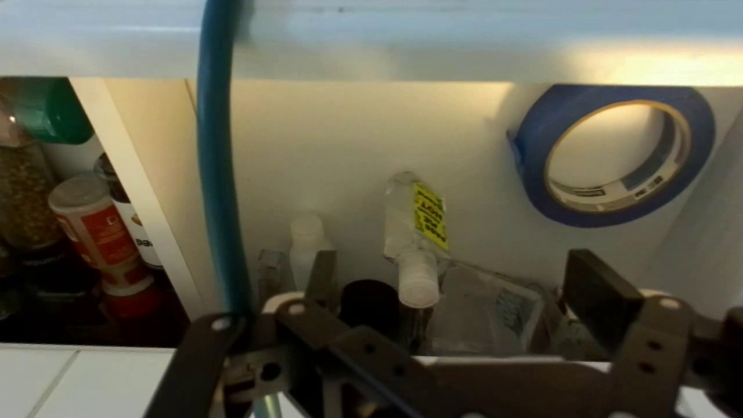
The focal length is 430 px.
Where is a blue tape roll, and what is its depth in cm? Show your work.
Pixel: (569, 103)
Endpoints: (514, 155), (707, 158)
Size in pixels = √((707 - 514)² + (158 - 155)²) = 193 px
Actual size ≈ 11.2 cm
Distance from the camera = focal length × actual size / size in pixels = 430 × 11.2 / 193 = 25.0 cm
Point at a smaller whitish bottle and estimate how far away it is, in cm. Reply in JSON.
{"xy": [310, 241], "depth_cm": 31.1}
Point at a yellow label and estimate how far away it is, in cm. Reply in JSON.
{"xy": [429, 204], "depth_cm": 28.8}
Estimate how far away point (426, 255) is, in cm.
25.0
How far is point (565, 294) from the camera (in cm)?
16.2
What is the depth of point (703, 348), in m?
0.11
